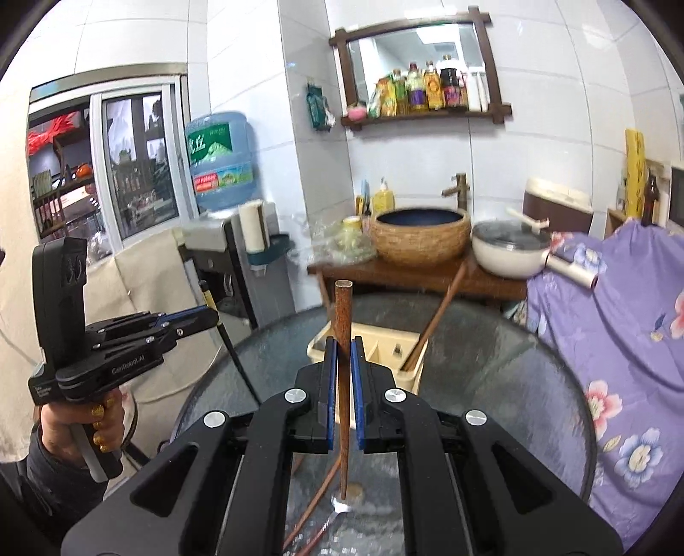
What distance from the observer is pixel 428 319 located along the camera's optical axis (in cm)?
61.0

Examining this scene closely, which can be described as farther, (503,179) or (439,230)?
(503,179)

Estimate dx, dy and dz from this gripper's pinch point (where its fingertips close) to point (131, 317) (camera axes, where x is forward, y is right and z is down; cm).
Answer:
(4.9, -18.9, 0.1)

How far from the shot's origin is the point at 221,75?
885 millimetres

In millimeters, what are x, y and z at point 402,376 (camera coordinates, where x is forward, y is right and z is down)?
(270, 67, 110)

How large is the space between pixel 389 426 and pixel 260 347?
57.8 centimetres

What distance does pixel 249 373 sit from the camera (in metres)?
0.513

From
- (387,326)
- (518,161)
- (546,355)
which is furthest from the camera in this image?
(518,161)

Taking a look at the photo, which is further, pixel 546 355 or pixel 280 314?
pixel 280 314

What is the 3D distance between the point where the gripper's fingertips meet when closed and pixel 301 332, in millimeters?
524

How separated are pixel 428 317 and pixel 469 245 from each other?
1.685ft

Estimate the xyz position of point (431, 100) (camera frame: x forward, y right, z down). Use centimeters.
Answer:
(85.1, 36.8, -71.2)

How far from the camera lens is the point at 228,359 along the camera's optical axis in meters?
0.559

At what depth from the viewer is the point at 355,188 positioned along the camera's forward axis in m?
1.289

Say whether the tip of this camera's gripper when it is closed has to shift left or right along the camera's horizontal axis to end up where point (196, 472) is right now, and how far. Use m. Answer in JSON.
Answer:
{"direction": "left", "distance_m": 0.037}

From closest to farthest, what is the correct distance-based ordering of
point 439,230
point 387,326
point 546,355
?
point 546,355, point 387,326, point 439,230

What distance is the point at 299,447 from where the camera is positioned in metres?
0.066

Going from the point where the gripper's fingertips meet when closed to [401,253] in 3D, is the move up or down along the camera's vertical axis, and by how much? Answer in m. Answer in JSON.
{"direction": "up", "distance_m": 0.112}

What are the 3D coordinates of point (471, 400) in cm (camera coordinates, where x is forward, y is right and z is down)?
(37.2, 22.1, 21.1)

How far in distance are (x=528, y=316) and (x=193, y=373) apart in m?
1.426

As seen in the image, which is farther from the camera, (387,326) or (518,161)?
(518,161)

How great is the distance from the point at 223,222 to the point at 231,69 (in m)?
0.762

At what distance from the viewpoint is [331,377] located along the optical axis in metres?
0.092

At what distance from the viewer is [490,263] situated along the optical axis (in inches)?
28.21

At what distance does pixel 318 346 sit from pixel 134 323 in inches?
9.07

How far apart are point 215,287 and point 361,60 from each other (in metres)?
1.294

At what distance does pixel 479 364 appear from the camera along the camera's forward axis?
445mm
